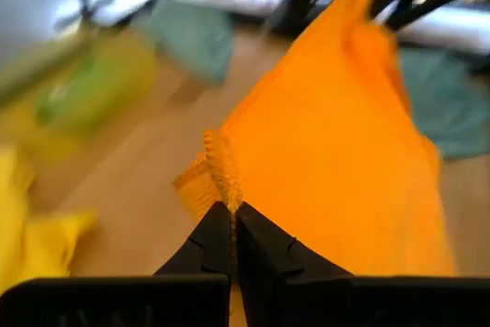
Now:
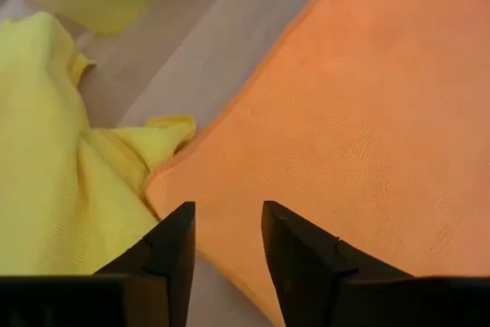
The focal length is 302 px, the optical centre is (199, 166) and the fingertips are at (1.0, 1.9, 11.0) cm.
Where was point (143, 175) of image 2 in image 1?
[62, 253]
